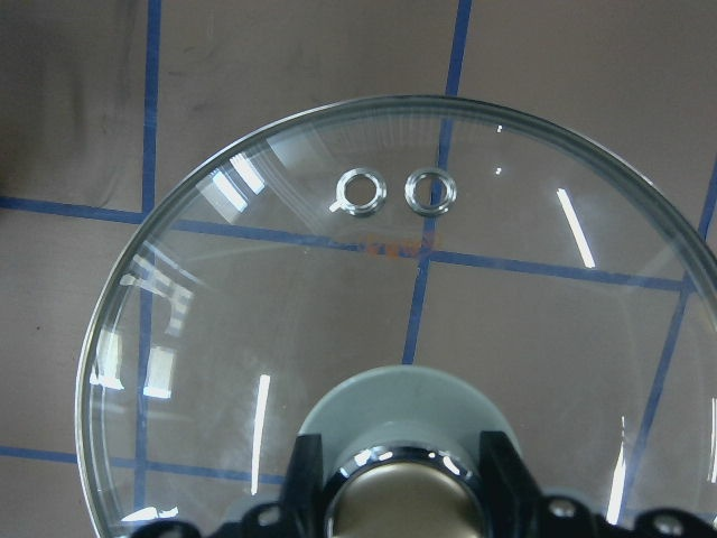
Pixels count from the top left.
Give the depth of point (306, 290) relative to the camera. 38.6 cm from the camera.
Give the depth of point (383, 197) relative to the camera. 27.4 cm from the camera.
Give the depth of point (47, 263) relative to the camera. 44.2 cm from the camera.
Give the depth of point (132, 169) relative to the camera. 42.5 cm from the camera.
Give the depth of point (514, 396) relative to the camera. 44.5 cm from the camera.
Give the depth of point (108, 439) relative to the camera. 20.7 cm from the camera.
